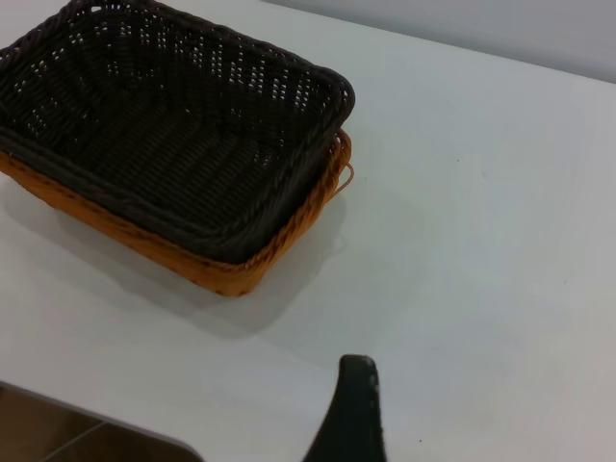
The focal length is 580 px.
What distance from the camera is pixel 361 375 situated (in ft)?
0.372

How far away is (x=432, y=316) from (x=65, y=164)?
0.336m

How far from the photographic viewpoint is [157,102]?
0.628 metres

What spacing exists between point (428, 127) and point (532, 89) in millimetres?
153

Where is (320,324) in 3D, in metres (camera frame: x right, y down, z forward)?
(0.016, 0.079, 0.522)

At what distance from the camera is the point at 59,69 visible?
1.837 feet

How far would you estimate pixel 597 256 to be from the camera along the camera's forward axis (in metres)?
0.580

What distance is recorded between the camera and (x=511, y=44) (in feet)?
2.511

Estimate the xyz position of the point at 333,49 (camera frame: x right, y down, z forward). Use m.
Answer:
(0.039, -0.237, 0.745)

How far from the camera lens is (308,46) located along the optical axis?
74.5 centimetres

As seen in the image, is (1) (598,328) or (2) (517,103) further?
(2) (517,103)

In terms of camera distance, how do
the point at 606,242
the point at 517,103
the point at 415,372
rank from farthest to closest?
1. the point at 517,103
2. the point at 606,242
3. the point at 415,372

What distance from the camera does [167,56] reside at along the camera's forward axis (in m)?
0.578

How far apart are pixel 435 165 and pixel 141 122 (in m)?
0.316

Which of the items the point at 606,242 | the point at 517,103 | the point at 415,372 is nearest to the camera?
the point at 415,372

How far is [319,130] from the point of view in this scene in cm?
45.2

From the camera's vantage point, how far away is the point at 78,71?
0.581 metres

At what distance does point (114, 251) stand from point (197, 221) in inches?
3.48

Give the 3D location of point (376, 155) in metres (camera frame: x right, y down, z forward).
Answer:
(0.081, -0.089, 0.644)

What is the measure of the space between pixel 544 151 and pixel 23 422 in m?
0.579

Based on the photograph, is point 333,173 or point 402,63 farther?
point 402,63

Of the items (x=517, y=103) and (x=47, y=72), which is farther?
(x=517, y=103)

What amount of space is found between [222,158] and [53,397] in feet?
0.874
